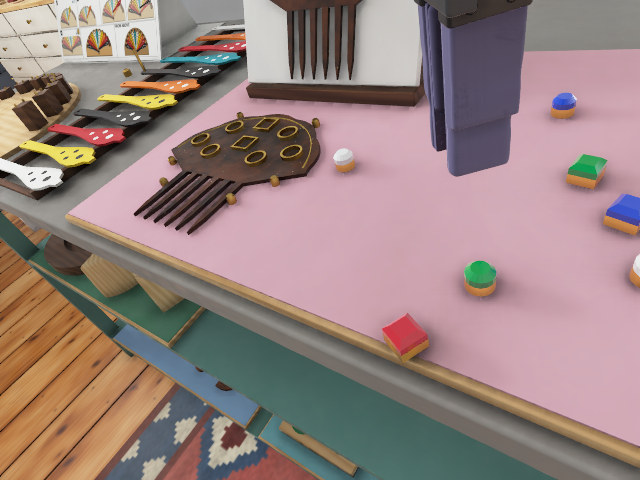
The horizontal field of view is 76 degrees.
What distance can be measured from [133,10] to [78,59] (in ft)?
0.879

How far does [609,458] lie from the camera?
172 millimetres

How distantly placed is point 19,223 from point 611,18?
2719 millimetres

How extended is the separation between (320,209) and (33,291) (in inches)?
76.35

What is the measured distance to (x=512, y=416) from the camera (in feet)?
0.632

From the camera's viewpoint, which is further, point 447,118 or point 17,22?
point 17,22

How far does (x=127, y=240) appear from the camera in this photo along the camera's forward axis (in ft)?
1.196

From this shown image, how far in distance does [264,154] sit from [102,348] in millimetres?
1341

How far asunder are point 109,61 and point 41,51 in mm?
3074

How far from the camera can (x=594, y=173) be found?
258 millimetres

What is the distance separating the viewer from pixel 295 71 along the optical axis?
18.53 inches

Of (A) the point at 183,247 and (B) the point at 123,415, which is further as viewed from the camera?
(B) the point at 123,415

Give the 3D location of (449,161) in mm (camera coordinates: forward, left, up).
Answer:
(202, -64, 39)

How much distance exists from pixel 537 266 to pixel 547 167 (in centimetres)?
9.6

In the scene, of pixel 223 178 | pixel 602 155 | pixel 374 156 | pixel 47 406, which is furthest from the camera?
pixel 47 406

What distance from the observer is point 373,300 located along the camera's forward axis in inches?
9.70

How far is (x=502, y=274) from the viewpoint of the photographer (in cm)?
23.6

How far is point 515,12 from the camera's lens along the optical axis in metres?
0.151

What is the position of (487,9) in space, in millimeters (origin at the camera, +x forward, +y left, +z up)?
(148, -61, 84)

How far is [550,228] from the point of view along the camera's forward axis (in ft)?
0.826

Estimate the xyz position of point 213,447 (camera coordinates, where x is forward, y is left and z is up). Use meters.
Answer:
(1.072, 0.281, -0.547)

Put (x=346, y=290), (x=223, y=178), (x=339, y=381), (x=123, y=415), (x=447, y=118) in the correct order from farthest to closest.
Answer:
(x=123, y=415) → (x=339, y=381) → (x=223, y=178) → (x=346, y=290) → (x=447, y=118)

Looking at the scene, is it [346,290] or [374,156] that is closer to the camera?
[346,290]
